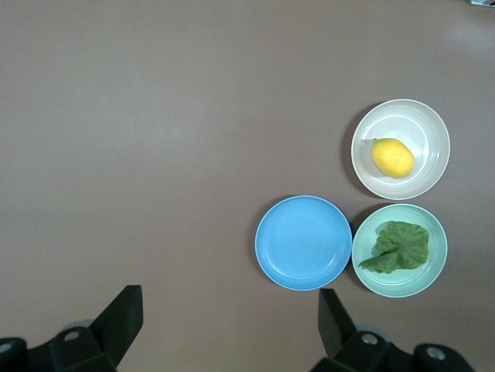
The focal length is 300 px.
[INFO] the lettuce measured width: 4.4 inches.
[INFO] the lemon maximum length: 3.7 inches.
[INFO] camera depth of the lettuce: 24.5 inches.
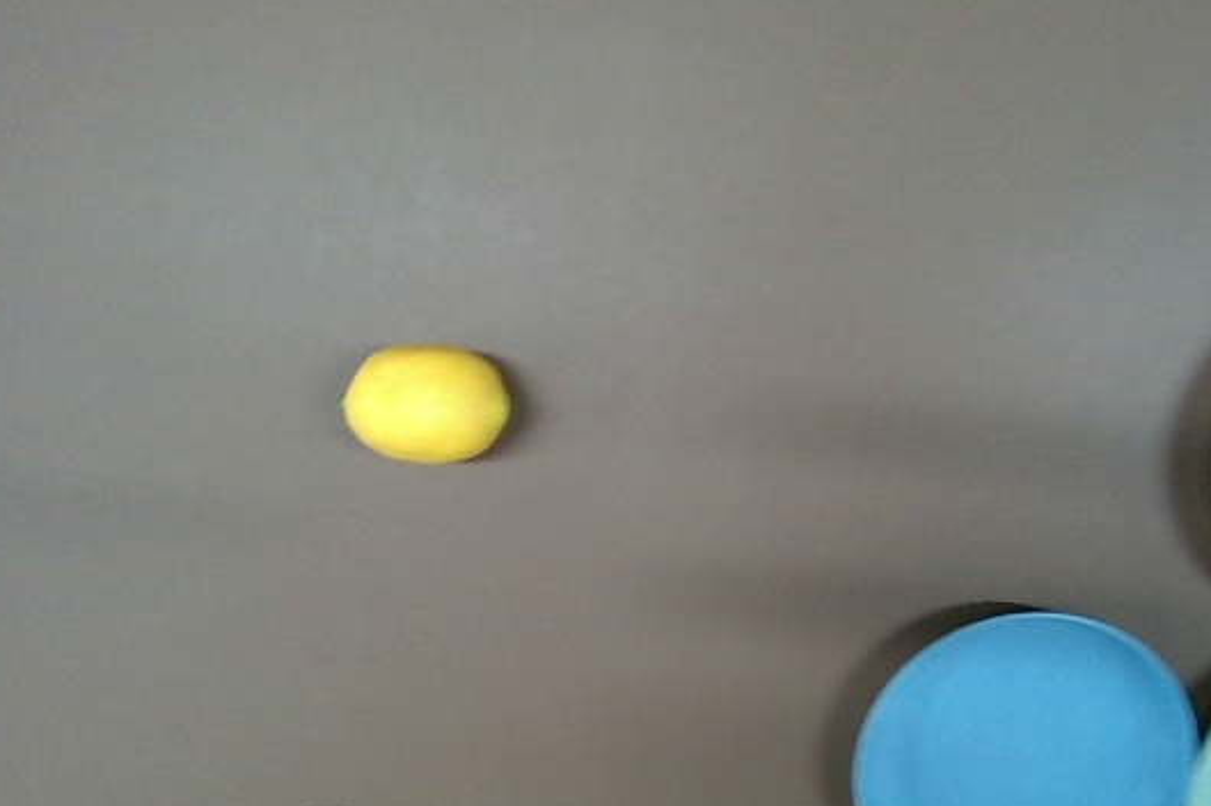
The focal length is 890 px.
[INFO] camera depth of the lemon: 17.8 inches.
